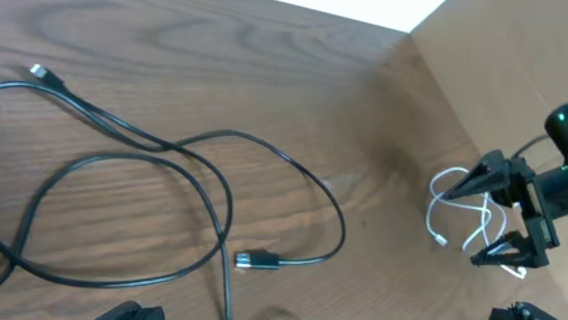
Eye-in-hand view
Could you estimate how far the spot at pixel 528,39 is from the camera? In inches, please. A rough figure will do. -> The distance between the lens and the spot at pixel 528,39 is 32 inches.
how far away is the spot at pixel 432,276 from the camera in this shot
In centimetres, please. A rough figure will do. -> The camera sees the spot at pixel 432,276 at a depth of 56 centimetres.
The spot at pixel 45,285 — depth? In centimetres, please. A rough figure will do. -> Measured from the camera, the spot at pixel 45,285 is 29 centimetres away.
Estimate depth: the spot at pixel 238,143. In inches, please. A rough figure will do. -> The z-distance from the camera to the spot at pixel 238,143 is 18 inches.
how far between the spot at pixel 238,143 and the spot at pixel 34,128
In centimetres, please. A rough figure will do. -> A straight line from the spot at pixel 238,143 to the spot at pixel 34,128 would be 19 centimetres long.
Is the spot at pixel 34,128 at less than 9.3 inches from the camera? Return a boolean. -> false
